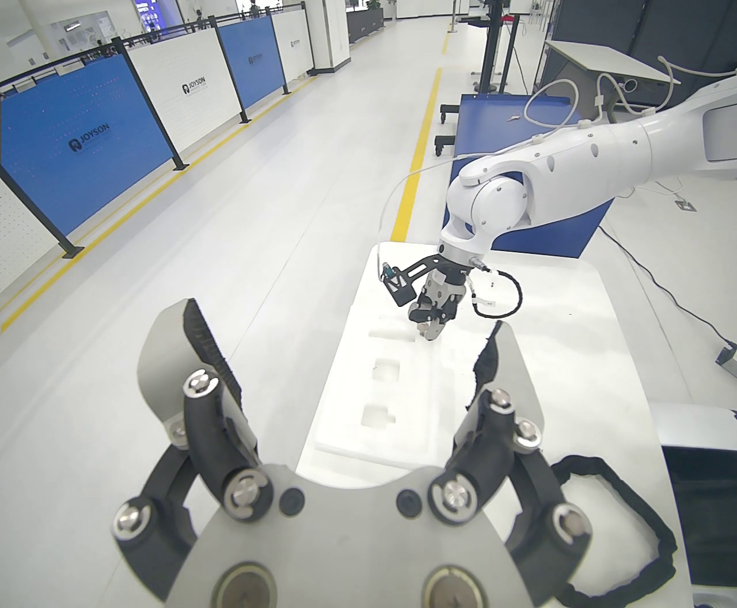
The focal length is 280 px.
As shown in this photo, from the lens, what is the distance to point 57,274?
6.395 feet

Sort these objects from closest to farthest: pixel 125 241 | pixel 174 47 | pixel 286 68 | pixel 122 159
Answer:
pixel 125 241 → pixel 122 159 → pixel 174 47 → pixel 286 68

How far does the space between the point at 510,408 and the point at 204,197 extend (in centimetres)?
291.7

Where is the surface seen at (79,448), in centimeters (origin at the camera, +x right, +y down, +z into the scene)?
(-117.0, 59.4, 108.5)

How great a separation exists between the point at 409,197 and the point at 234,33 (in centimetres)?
347.9

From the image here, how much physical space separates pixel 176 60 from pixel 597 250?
4105mm

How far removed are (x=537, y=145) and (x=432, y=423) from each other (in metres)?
0.43

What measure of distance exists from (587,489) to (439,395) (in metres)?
0.26

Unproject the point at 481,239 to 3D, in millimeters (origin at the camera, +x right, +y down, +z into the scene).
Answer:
(187, -102, 397)

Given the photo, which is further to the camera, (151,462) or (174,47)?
(174,47)

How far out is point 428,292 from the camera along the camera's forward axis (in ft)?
1.64

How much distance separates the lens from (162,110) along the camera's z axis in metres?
2.62

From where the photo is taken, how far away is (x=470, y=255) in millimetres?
415

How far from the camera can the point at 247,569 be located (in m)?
0.05

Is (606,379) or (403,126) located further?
(403,126)

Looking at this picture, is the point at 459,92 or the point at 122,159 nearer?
the point at 122,159

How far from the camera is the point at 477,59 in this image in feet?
15.54

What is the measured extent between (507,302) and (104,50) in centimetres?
351.3

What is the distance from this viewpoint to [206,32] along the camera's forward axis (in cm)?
287.9

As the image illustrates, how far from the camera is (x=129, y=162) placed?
241.9 centimetres

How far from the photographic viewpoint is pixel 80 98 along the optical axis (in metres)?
1.92

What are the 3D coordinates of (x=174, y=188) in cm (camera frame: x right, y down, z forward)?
(-174.9, -118.4, 262.5)

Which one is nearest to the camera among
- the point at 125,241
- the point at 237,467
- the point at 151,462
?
the point at 237,467
